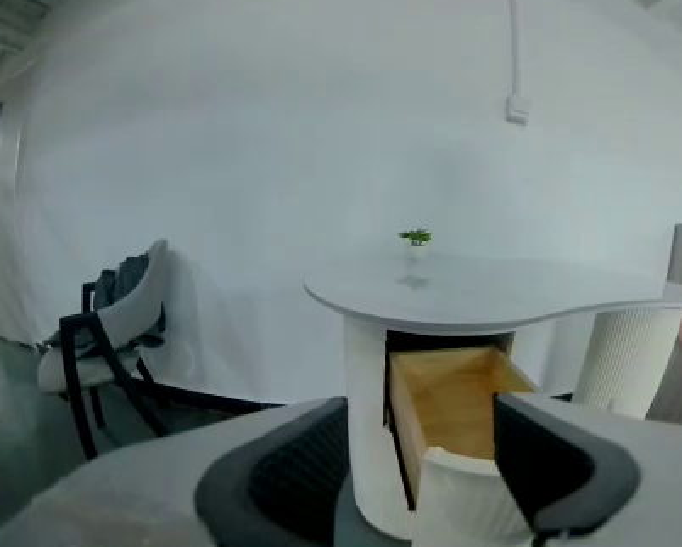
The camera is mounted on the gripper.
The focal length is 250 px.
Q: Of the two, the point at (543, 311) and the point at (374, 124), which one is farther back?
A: the point at (374, 124)
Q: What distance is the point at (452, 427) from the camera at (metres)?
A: 0.386 metres
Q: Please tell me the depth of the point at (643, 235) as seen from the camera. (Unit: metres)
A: 0.646 metres
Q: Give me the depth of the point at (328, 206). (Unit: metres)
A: 0.869 metres
